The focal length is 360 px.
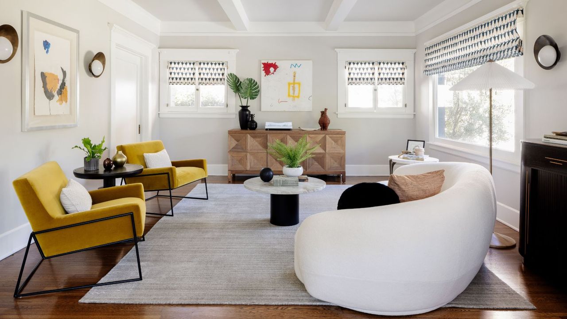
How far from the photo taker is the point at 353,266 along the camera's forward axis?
184 centimetres

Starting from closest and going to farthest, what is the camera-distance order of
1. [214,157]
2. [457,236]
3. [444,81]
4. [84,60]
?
[457,236], [84,60], [444,81], [214,157]

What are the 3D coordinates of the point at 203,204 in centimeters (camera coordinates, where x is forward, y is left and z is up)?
(443, 99, -55)

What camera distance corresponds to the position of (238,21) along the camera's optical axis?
18.6ft

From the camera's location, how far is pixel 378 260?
1.80 meters

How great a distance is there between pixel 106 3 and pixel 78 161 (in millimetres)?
2042

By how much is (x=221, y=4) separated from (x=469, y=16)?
3.21 meters

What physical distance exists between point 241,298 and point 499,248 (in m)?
2.23

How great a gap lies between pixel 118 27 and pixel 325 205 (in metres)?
3.57

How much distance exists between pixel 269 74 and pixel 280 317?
5.06 meters

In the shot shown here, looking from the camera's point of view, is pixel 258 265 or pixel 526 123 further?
pixel 526 123

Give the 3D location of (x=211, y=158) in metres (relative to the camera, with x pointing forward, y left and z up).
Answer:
(6.59, 1.31, 0.02)

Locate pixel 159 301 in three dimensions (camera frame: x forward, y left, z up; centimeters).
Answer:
(210, 72, -83)

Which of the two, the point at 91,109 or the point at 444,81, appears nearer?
the point at 91,109

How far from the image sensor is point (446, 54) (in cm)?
508

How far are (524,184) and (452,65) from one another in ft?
8.97

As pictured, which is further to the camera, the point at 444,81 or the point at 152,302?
the point at 444,81

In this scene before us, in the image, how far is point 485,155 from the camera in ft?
13.7

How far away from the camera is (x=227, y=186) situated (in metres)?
5.52

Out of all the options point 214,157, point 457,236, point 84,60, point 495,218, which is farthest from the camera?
point 214,157

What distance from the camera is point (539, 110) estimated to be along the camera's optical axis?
10.9ft

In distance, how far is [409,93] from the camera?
6414 mm

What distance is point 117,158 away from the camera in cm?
371
